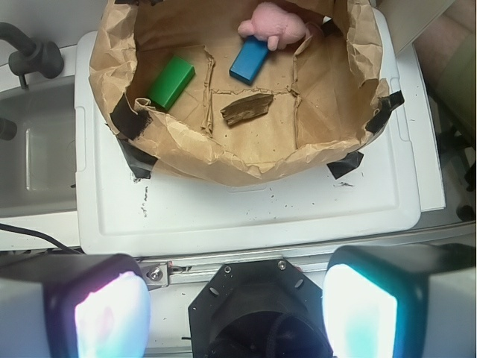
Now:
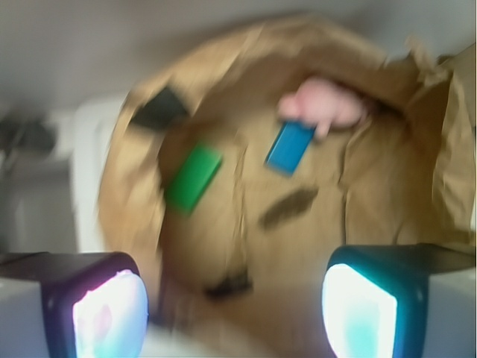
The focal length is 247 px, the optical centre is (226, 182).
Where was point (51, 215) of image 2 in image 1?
[54, 119]
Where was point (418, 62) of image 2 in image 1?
out of view
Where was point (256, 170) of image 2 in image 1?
[222, 80]
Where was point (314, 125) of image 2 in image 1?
[266, 40]
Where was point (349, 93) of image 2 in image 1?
[294, 16]
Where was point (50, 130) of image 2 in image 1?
[60, 54]
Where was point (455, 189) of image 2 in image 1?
[362, 50]
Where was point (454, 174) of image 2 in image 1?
[360, 39]
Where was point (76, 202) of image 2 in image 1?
[76, 106]
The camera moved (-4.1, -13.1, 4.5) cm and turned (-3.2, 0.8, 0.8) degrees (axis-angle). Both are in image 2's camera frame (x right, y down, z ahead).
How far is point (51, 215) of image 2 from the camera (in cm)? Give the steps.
Same point in image 1: (54, 119)
Lens distortion: too large to triangulate
Depth ≈ 25.1 cm
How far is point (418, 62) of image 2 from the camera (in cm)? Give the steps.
Same point in image 1: out of view, so can't triangulate
Depth ≈ 14.5 cm
